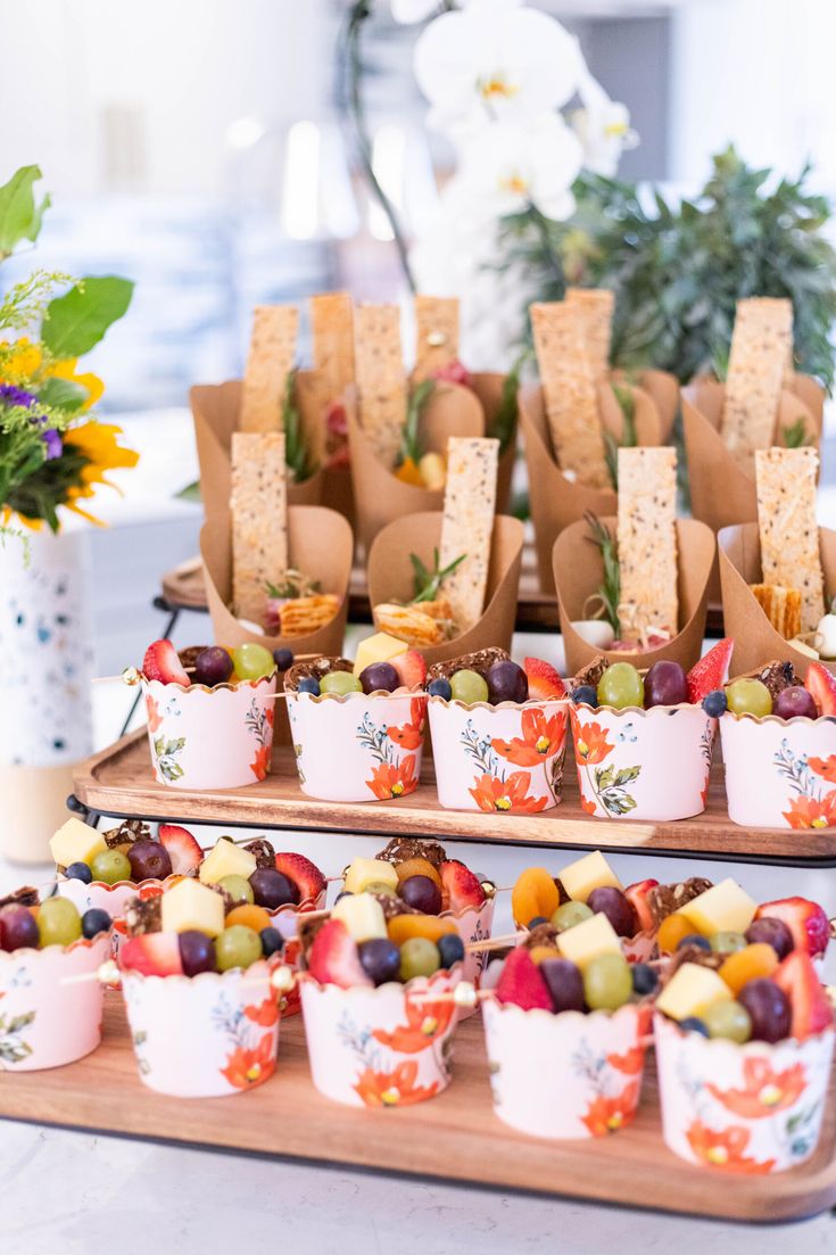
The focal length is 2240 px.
Input: does the strawberry located at (803, 996) exceed 59 inches in distance from the camera
Reply YES or NO.
Output: NO
Input: Find the depth of the pink scalloped cup located at (741, 1098). Give it in inches.
Output: 33.4
Input: camera to the seeded cracker located at (468, 523) distance pls
Give it in inches.
Output: 44.9
Input: How much larger is the depth of the cracker stick located at (648, 543) than that of the cheese cube located at (721, 909) in inches?
Output: 6.5
Input: How far off is pixel (735, 832) from whoever took this picture in inches?
Output: 37.9
Input: How far apart, point to point, are the seeded cracker located at (468, 523) and the strawberry located at (803, 996) in inches?
Output: 14.2
